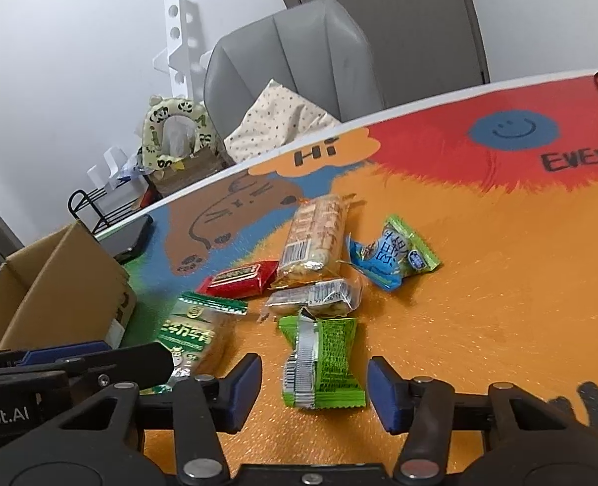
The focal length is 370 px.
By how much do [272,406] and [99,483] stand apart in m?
0.154

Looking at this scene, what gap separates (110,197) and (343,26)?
6.050ft

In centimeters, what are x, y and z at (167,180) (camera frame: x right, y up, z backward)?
(-63.5, 30.9, -169.1)

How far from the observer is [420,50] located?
157.1 cm

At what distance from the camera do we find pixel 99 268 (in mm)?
275

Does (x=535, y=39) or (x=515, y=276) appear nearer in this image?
(x=515, y=276)

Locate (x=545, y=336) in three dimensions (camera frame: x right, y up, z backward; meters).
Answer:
(0.124, -0.045, -0.152)

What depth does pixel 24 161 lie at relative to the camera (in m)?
1.917

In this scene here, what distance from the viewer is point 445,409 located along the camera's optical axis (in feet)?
0.247

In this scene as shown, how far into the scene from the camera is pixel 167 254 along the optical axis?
0.371 m

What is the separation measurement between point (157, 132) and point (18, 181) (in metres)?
1.392

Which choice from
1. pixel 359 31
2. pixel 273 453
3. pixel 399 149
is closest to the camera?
pixel 273 453

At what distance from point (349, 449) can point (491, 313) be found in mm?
103

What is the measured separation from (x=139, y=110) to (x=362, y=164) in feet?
5.957

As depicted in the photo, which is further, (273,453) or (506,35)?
(506,35)

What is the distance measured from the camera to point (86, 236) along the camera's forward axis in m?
0.272

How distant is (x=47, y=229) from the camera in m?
2.263

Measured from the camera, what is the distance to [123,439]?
6.1cm

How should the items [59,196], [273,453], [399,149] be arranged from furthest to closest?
[59,196]
[399,149]
[273,453]

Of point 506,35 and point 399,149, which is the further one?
point 506,35

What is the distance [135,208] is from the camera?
1.987 metres

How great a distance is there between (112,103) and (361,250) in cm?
201.4

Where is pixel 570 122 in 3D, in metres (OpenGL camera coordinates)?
(0.263, 0.125, -0.277)
